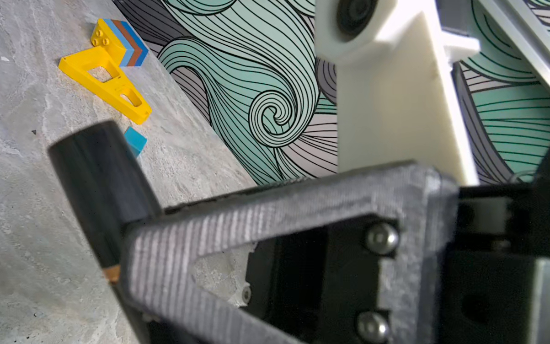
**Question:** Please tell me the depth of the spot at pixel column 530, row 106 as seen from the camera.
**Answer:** Roughly 56 cm

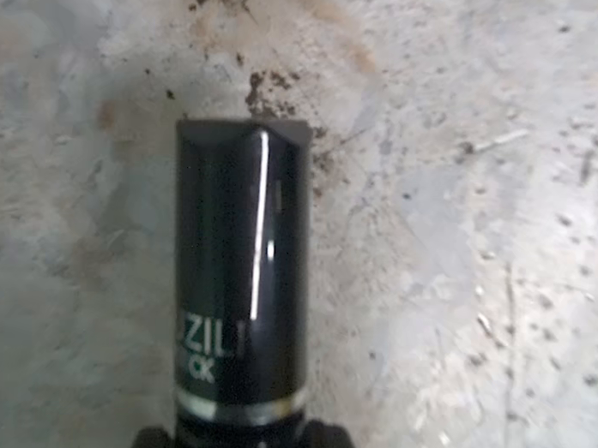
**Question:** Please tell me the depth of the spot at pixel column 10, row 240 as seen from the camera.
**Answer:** Roughly 12 cm

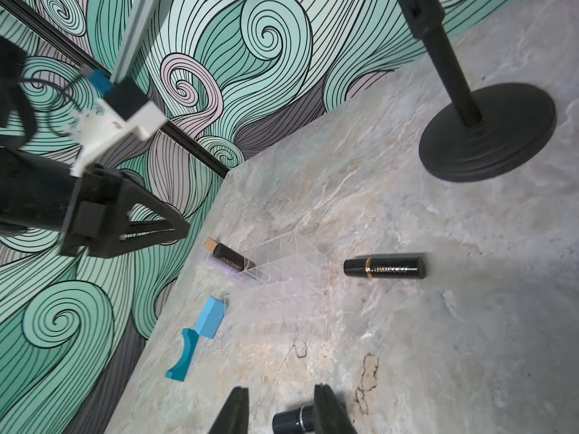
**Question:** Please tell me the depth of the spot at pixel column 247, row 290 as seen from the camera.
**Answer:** Roughly 38 cm

